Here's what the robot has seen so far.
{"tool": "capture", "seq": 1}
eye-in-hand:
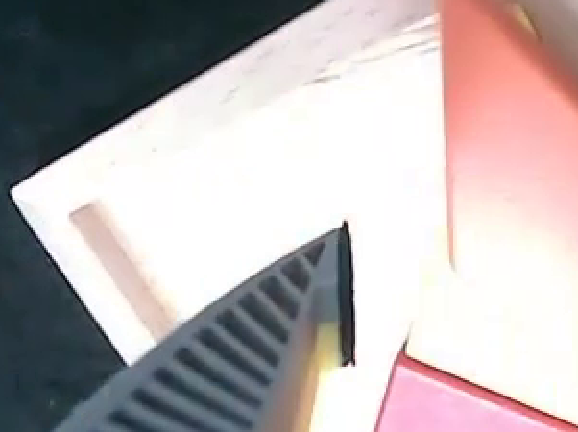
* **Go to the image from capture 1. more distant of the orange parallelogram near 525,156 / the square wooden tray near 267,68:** the square wooden tray
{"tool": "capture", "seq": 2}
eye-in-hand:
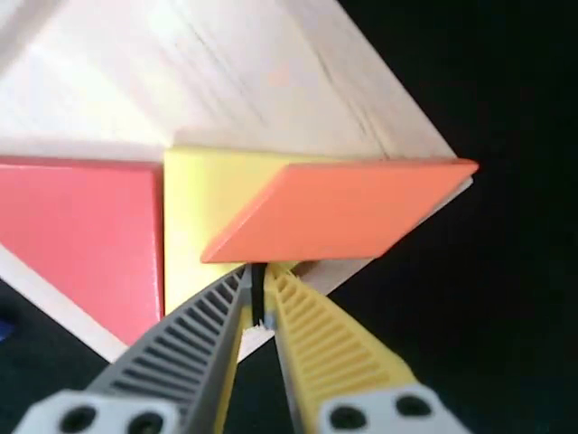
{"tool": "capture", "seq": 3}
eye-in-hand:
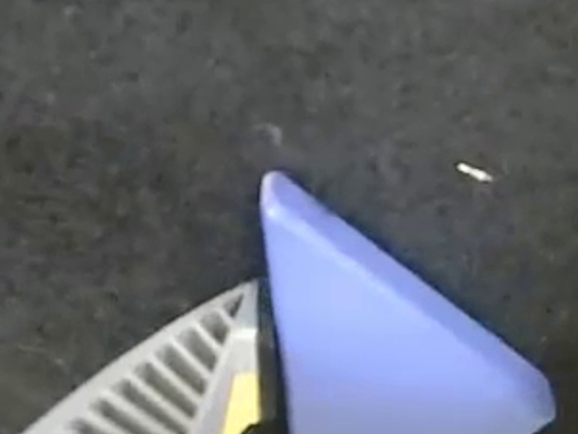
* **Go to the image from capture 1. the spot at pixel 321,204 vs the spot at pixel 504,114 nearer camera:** the spot at pixel 504,114
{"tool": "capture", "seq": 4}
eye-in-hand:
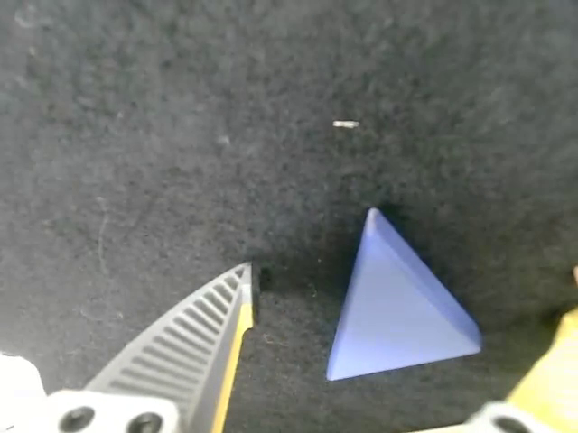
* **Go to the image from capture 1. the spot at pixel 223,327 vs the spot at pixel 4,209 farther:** the spot at pixel 4,209
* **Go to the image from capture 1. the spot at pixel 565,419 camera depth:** 16.6 cm
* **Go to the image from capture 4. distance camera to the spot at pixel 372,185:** 8.5 cm
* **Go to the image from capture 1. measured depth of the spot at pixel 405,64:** 14.8 cm
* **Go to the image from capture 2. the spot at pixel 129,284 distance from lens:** 12.8 cm
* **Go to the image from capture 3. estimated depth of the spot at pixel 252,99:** 10.0 cm
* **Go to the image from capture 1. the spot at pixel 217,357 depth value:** 10.3 cm
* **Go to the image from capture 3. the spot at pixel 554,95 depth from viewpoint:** 9.8 cm
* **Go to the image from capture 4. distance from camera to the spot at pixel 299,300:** 11.7 cm
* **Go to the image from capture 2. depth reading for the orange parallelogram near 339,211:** 11.7 cm
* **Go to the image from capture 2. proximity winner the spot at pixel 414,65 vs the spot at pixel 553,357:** the spot at pixel 414,65
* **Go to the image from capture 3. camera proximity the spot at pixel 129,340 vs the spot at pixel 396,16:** the spot at pixel 396,16
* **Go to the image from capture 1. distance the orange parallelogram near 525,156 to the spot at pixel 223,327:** 5.5 cm
